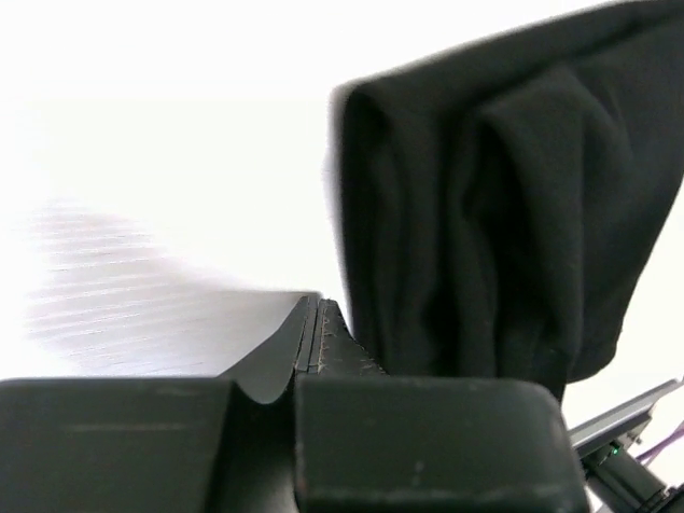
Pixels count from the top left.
Give me the range from the camera to the spot at pixel (262, 21).

3.9 in, roughly.

Please report the distance between the lens and the spot at pixel (572, 69).

5.7 in.

How far does the spot at pixel (353, 45) lie from the point of view of this shot?

It's 4.4 in away.

Range to the spot at pixel (594, 235)?

It's roughly 8.1 in from the lens.

Is the spot at pixel (405, 319) at a shallower depth than the spot at pixel (298, 197)?

No.

Straight-line distance, the spot at pixel (278, 219) to the spot at pixel (405, 319)?

That's roughly 2.8 in.

How much is the distance from the spot at pixel (353, 45) to the spot at pixel (594, 235)?

My estimate is 6.3 in.

the spot at pixel (278, 219) further than 10 in from cam

No.

